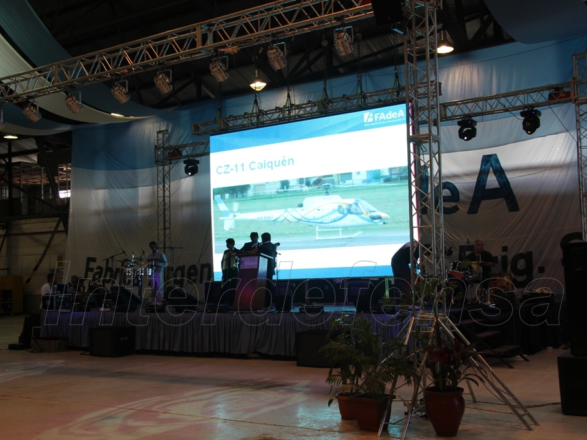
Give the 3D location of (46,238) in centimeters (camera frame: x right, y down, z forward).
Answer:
(-884, 65, 2048)

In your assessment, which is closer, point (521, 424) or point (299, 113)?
point (521, 424)

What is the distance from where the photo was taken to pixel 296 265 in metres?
11.4

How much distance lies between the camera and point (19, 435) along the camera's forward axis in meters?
4.34

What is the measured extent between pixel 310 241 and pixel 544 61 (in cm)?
553

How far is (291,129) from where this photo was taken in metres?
11.7

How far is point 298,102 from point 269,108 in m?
0.82

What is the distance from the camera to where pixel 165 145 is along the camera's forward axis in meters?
14.0

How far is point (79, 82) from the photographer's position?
8339 millimetres

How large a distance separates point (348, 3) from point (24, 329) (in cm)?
891

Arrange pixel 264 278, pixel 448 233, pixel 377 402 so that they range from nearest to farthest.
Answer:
pixel 377 402 → pixel 264 278 → pixel 448 233

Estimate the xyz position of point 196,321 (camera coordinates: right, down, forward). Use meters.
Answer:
(-1.46, 1.52, 8.56)

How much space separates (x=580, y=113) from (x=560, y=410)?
709 cm

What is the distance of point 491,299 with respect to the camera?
8927 mm

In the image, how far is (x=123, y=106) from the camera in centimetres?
1254

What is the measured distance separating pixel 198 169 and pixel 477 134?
632 centimetres

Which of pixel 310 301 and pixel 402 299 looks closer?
pixel 402 299

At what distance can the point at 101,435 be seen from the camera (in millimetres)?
4322

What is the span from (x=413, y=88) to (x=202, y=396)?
3695 mm

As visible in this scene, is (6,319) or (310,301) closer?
(310,301)

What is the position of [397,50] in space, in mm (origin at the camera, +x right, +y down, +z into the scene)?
(2386, -3875, 13103)

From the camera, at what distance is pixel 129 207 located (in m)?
14.7

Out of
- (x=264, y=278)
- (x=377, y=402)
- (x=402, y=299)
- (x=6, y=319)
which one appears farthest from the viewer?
(x=6, y=319)
